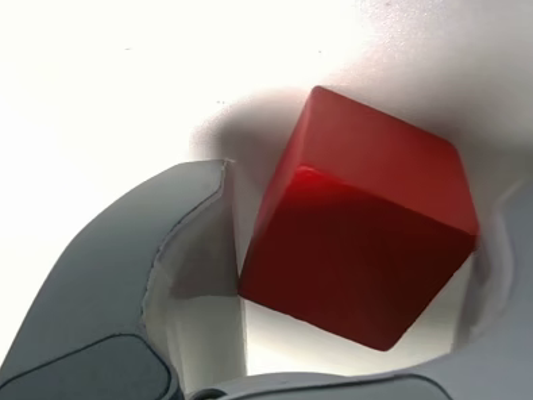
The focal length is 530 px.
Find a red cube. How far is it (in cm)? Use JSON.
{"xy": [369, 223], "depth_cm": 10.5}
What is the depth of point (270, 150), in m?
0.146
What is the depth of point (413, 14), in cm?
11.8
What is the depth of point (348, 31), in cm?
12.3
